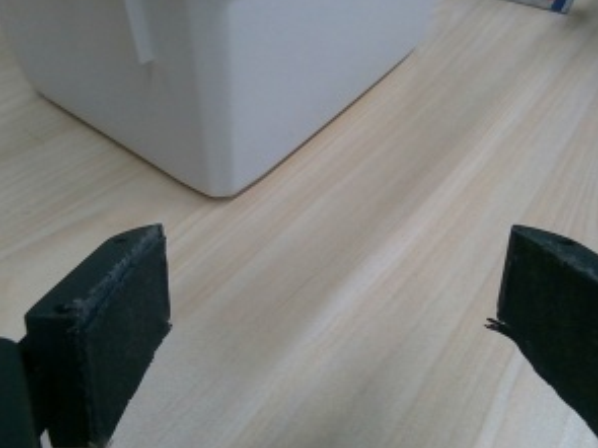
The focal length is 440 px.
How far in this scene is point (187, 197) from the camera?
0.206 metres

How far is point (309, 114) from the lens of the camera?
224mm

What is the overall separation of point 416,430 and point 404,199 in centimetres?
10.8

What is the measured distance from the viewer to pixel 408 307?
0.176 meters

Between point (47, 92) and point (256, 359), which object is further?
point (47, 92)

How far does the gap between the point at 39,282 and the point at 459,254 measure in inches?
6.89

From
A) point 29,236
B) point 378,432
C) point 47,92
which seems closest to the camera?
point 378,432

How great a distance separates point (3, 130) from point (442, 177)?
232 mm

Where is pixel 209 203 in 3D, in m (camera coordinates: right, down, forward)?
(-0.042, -0.009, 0.205)

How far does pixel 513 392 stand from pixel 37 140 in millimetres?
244

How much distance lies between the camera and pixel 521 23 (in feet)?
1.208

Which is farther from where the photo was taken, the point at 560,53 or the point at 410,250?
the point at 560,53

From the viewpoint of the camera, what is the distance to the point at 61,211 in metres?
0.194

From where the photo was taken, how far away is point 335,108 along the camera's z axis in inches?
9.75

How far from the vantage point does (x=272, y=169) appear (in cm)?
22.5

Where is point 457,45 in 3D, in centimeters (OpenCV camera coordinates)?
(12.0, -13.6, 33.3)

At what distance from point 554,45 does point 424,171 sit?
0.680 feet

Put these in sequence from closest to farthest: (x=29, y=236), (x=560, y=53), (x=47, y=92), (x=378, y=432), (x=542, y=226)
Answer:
(x=378, y=432) → (x=29, y=236) → (x=542, y=226) → (x=47, y=92) → (x=560, y=53)

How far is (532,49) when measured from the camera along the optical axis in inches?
13.22

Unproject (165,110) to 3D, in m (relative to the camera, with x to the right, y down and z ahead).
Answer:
(-0.054, -0.046, 0.177)

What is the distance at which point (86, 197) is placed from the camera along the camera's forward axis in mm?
201

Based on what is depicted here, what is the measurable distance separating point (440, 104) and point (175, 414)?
0.758 feet

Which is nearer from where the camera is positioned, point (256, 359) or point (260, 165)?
point (256, 359)
